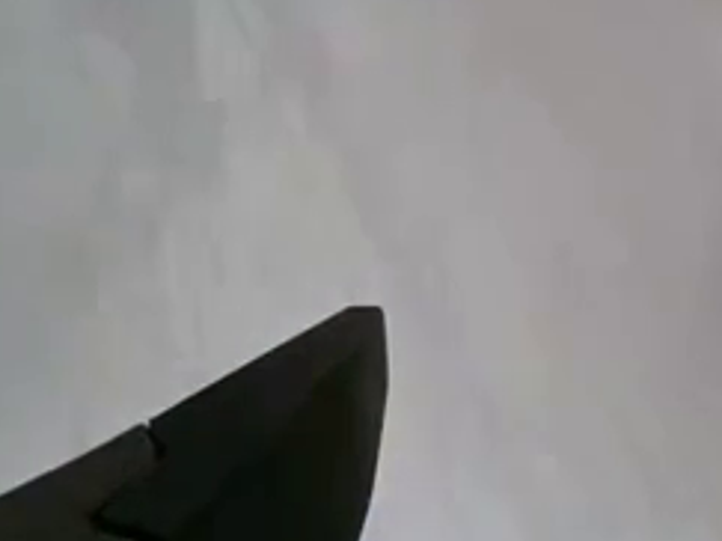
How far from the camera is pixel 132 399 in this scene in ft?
0.922

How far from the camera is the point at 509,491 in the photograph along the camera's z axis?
10.68 inches

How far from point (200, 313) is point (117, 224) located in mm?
43

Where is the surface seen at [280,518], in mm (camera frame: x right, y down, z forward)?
(-6, 19, 81)

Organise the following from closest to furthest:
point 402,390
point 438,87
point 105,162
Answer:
1. point 402,390
2. point 105,162
3. point 438,87

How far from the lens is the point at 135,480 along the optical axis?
0.072m

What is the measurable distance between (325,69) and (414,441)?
159mm

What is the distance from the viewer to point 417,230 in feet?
1.075

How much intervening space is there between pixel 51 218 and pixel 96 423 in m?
0.074

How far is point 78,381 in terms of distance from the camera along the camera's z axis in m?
0.284

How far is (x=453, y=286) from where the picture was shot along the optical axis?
0.315 metres

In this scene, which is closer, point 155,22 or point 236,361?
point 236,361

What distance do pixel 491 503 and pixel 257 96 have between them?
6.81 inches

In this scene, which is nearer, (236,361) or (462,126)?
(236,361)

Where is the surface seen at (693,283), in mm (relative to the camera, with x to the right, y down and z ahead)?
(116, 5, 324)

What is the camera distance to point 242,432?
7.8 centimetres

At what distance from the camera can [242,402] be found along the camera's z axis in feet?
0.275

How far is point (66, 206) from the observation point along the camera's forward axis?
1.054 feet

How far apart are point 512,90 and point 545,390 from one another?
0.451 feet

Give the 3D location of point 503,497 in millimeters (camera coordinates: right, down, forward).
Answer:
(40, 62, 270)

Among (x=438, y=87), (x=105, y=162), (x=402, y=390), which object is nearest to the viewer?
(x=402, y=390)

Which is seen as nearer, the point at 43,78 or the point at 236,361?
the point at 236,361

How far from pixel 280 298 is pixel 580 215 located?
0.360ft
